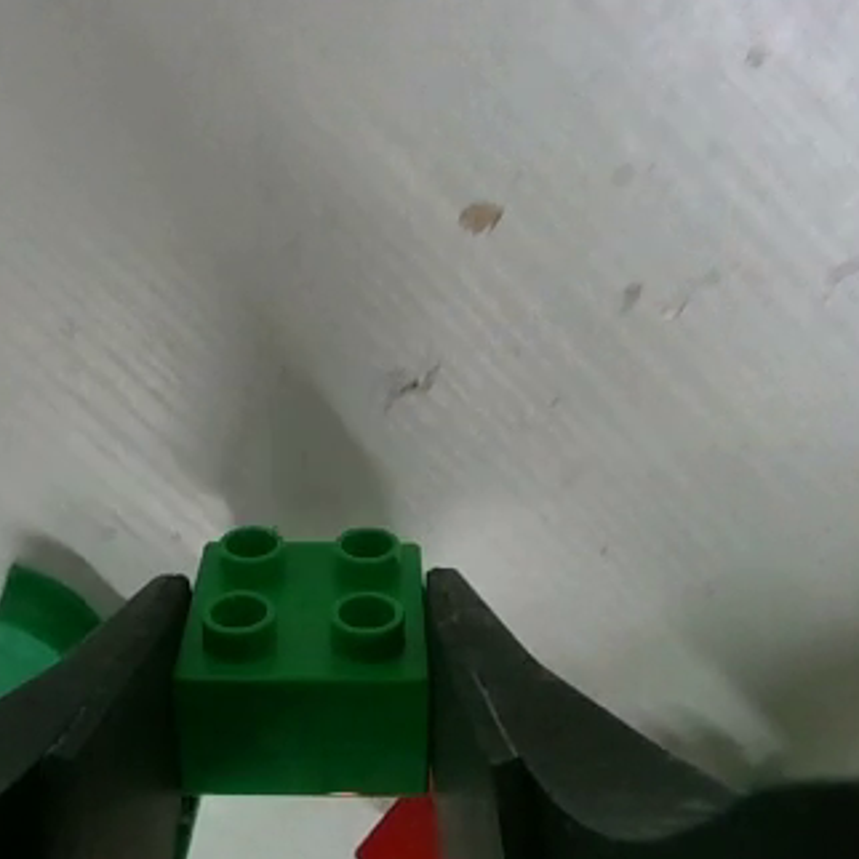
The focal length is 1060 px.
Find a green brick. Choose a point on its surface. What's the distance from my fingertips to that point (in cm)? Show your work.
Where the fingertips would meet: pixel (309, 595), depth ≈ 14.9 cm
Green brick: pixel (302, 678), depth ≈ 12.3 cm
Forward = object depth − fingertip depth = 12.3 − 14.9 = -2.6 cm
Right of the fingertips ≈ 0.0 cm
Down from the fingertips ≈ 0.7 cm
Total distance = √(forward² + right² + down²) = √((-2.6)² + 0.0² + 0.7²) = 2.7 cm
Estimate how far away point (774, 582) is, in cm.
17.3
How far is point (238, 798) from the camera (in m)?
0.199
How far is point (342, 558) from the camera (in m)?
0.141
